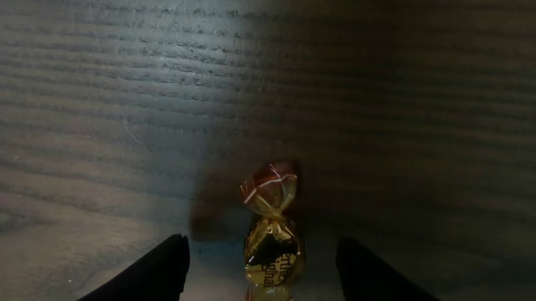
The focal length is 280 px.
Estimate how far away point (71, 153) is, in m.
0.094
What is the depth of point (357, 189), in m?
0.092
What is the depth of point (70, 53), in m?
0.082
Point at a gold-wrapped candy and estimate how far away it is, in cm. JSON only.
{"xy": [272, 230], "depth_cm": 8.8}
